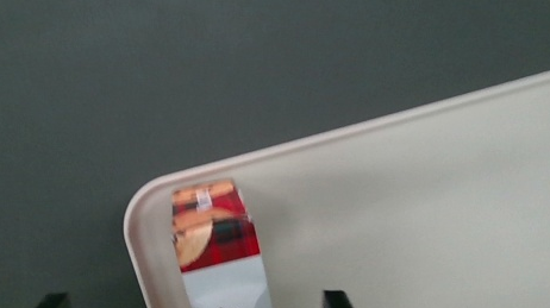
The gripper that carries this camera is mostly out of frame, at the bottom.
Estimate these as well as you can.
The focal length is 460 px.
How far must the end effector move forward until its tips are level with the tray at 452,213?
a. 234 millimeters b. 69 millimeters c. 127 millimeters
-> c
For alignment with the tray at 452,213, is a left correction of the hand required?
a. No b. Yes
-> a
